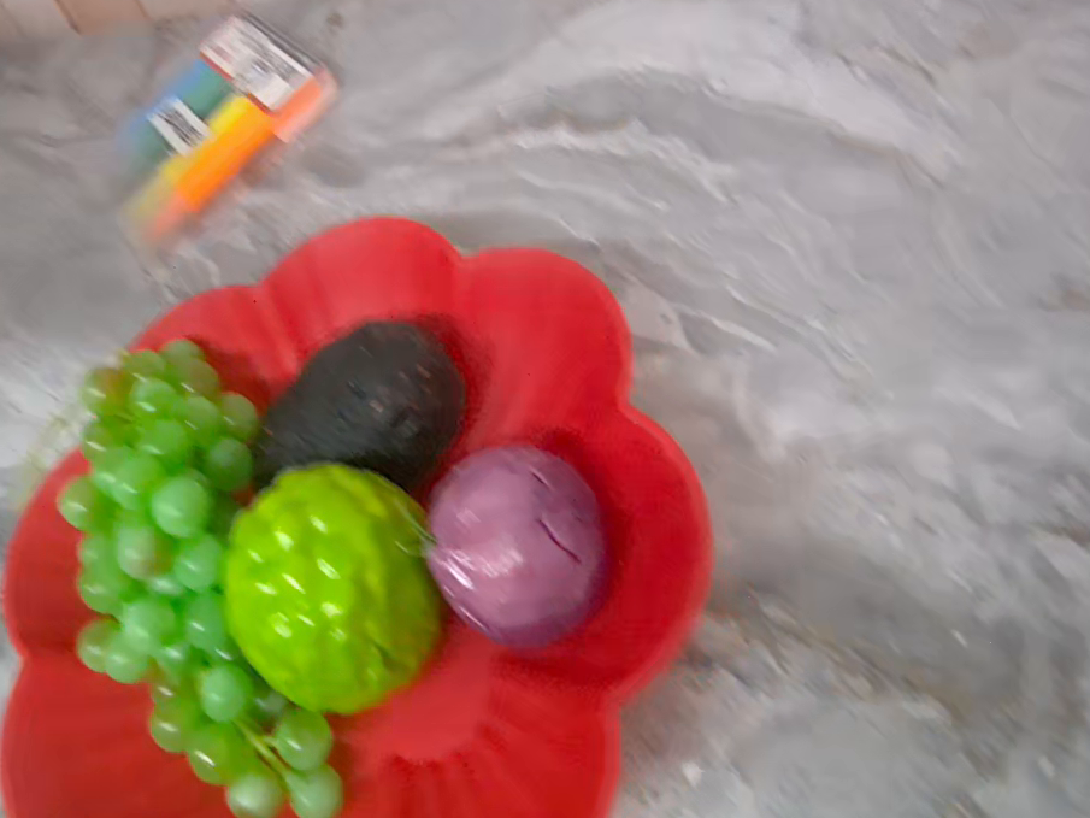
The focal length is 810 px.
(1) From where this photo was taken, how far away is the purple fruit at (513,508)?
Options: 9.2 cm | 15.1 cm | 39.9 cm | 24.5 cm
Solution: 24.5 cm
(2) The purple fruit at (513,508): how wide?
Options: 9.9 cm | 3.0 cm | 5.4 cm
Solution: 5.4 cm
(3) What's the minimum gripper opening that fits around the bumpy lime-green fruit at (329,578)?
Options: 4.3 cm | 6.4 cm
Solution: 6.4 cm
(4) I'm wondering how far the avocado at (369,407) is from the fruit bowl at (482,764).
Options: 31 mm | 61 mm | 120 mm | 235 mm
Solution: 120 mm
